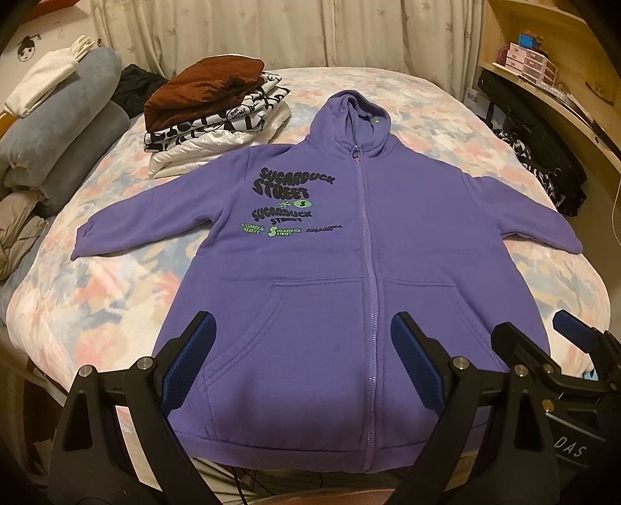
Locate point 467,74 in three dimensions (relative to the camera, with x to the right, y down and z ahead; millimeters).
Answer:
(1117, -1202, 1022)

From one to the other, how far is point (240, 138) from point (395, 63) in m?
1.42

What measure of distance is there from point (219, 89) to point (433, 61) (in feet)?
4.87

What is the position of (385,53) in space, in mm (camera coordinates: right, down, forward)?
(521, -1273, 1114)

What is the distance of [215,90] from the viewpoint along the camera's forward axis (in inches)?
16.31

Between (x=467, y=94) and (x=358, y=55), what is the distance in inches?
32.66

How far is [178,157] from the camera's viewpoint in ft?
1.62

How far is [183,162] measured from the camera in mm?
505

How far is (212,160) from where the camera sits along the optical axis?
1.600 ft

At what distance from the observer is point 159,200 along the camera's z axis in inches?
16.51

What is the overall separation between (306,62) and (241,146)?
1224 mm

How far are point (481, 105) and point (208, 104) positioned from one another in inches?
68.50

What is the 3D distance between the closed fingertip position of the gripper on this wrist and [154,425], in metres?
0.10

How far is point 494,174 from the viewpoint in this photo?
1.633ft

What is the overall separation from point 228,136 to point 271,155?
11.2cm

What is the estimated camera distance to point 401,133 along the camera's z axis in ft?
1.99

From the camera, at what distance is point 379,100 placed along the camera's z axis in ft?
2.62

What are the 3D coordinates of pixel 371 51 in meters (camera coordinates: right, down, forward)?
(0.424, -1.272, 1.116)

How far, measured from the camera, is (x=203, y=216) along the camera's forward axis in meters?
0.39
